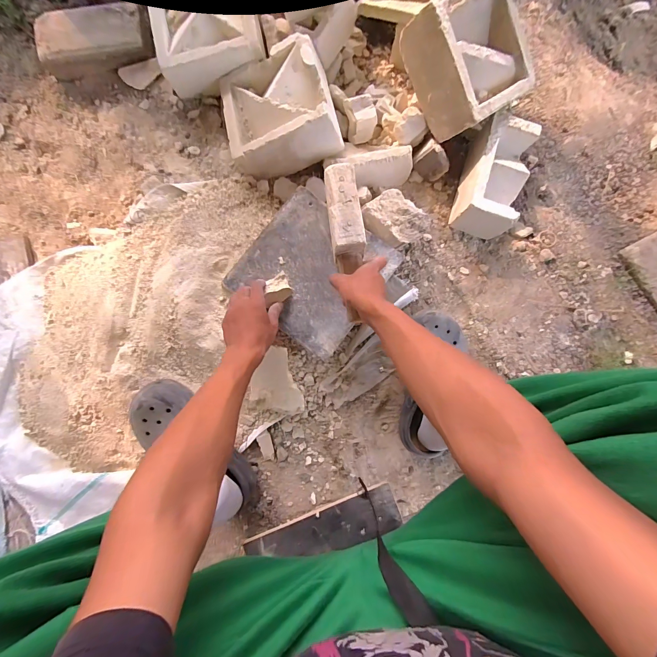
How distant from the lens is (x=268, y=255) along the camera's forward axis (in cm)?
59.9

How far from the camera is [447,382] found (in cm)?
30.7

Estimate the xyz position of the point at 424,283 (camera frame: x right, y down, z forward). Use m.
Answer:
(0.200, -0.093, 0.680)

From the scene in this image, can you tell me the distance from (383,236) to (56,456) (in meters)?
0.74

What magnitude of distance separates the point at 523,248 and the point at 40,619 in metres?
0.83

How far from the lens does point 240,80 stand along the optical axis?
2.120 ft

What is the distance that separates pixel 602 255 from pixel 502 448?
2.125 feet

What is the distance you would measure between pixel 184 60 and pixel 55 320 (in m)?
0.56

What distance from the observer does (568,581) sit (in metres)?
0.20

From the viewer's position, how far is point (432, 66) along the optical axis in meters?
0.57

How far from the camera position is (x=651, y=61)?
3.039ft

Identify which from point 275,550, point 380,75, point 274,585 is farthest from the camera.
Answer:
point 380,75

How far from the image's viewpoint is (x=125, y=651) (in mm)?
181

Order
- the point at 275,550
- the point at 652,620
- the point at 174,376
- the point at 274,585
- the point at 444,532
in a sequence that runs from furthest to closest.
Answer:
the point at 174,376, the point at 275,550, the point at 444,532, the point at 274,585, the point at 652,620

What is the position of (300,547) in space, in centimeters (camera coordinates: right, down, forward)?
(-4.2, 33.1, 49.0)

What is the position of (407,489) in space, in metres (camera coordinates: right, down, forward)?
(0.152, 0.311, 0.627)

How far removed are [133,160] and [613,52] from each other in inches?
47.66

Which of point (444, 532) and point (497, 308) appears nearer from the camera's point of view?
point (444, 532)

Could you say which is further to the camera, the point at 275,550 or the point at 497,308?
the point at 497,308

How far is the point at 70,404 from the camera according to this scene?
58.6cm

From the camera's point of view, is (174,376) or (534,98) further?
(534,98)

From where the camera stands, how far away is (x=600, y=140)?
2.296 ft

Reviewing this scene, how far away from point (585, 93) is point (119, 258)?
1037 mm
